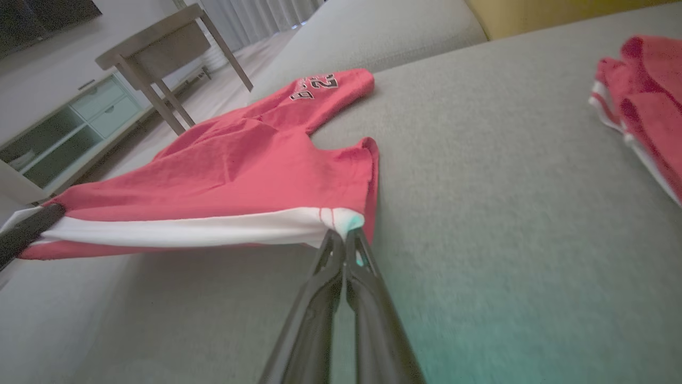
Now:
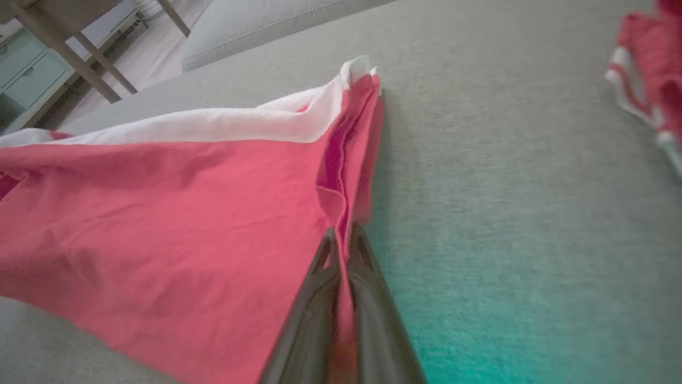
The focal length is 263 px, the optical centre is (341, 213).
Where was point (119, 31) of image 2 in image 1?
[187, 81]
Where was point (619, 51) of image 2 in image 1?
[597, 84]
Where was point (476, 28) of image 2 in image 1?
[494, 74]
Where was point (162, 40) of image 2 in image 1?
[222, 89]
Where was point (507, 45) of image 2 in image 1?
[517, 85]
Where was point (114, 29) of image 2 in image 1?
[183, 79]
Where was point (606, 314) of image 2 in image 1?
[586, 256]
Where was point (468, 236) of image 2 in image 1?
[483, 208]
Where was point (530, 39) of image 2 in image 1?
[536, 80]
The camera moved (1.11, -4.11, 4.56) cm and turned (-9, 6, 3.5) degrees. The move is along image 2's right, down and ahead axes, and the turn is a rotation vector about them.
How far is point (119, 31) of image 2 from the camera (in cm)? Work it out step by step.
Match in image 1: (187, 81)
Lens distortion: too large to triangulate
Depth ≈ 227.6 cm
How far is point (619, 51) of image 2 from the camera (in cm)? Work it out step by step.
Match in image 1: (597, 84)
Lens distortion: too large to triangulate
Depth ≈ 11.2 cm
